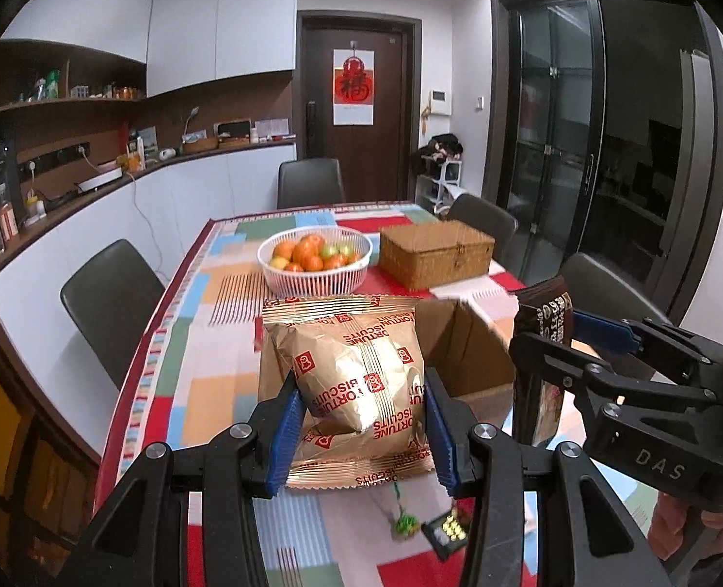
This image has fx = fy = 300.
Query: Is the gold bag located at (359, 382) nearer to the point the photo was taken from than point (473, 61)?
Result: yes
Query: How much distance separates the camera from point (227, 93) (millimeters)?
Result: Close to 1610 millimeters.
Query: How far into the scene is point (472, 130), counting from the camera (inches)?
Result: Roughly 72.7 inches.
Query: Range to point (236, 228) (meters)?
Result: Close to 0.989 meters.
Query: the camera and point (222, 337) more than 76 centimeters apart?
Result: no
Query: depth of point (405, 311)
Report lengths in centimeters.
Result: Somewhere near 12.8 centimeters.
